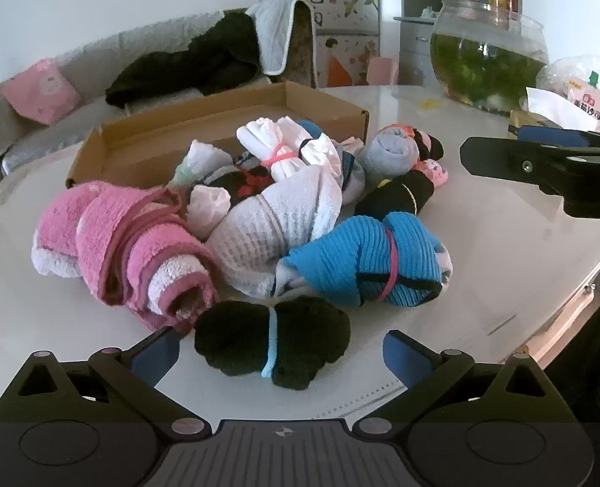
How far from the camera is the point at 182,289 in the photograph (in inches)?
6.00

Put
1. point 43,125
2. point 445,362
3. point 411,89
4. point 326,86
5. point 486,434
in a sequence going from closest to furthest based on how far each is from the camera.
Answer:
point 486,434
point 445,362
point 411,89
point 43,125
point 326,86

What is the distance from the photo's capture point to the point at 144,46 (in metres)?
1.25

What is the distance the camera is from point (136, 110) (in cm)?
100.1

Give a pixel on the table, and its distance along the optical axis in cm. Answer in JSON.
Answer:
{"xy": [475, 247], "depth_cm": 21.6}

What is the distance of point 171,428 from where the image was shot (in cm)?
5.5

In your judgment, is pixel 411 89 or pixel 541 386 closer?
pixel 541 386

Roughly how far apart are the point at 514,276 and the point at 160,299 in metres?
0.23

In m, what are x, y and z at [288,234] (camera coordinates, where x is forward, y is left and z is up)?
(0.201, 0.007, 0.006)

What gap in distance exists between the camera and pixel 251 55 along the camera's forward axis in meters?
1.12

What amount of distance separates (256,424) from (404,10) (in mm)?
1718

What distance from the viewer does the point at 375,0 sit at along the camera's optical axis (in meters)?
1.27

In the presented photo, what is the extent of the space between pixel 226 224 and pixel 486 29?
2.268ft

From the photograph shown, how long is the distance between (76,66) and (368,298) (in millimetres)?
1786

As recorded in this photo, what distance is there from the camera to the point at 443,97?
62.6 cm

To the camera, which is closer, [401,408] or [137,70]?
[401,408]

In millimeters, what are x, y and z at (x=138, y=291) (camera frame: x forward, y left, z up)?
(152, 86, -25)

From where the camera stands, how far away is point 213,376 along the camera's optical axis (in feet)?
0.49
